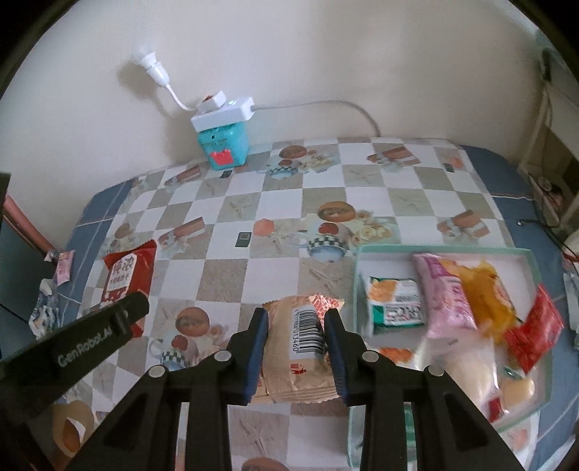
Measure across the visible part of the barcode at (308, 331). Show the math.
True size ≈ 1.4 cm
Edges: (293, 331), (322, 332)
Apparent size = sqrt((322 - 293)^2 + (332 - 331)^2) = 29 px
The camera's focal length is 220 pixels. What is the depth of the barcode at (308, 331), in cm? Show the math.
Depth = focal length * true size / apparent size = 220 * 1.4 / 29 = 10.6 cm
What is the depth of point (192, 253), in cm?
30.4
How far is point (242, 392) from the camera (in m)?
0.06
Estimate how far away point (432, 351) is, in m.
0.17
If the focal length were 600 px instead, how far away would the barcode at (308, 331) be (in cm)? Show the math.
Depth = focal length * true size / apparent size = 600 * 1.4 / 29 = 29.0 cm
